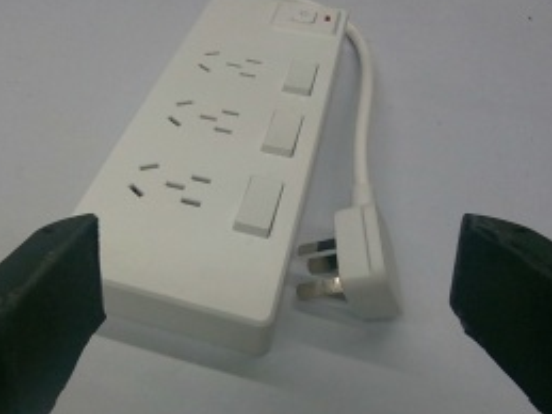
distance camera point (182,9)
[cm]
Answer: The depth is 32.4 cm.
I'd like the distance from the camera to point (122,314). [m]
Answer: About 0.172 m.
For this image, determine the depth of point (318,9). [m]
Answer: I'd estimate 0.284 m.
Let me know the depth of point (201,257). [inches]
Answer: Maybe 6.6 in.
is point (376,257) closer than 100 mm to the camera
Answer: Nope
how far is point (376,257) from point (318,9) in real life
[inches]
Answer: That's roughly 7.2 in.
